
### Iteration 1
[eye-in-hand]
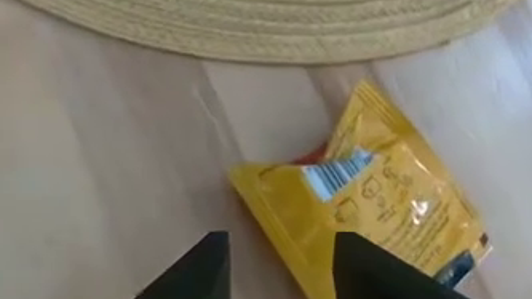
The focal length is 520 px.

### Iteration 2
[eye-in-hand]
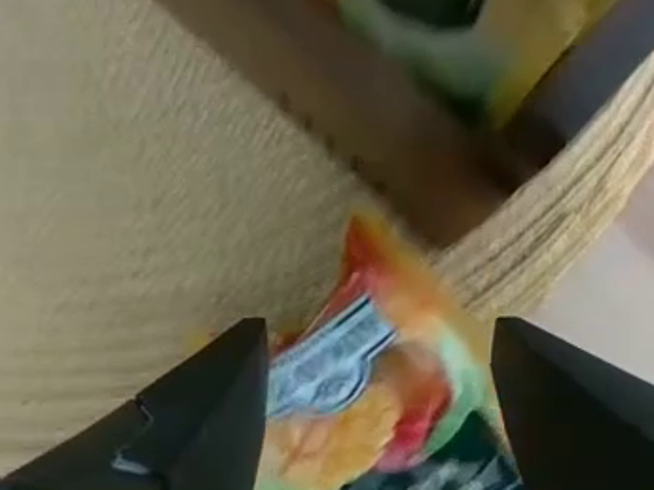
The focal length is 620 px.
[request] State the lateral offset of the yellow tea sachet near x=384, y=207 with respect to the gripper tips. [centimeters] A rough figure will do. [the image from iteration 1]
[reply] right: 3 cm
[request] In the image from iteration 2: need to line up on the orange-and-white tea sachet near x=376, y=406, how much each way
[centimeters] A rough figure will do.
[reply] left: 0 cm, then down: 2 cm
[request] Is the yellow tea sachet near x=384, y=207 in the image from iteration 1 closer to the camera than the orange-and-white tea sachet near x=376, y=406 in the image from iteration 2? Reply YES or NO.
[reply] NO
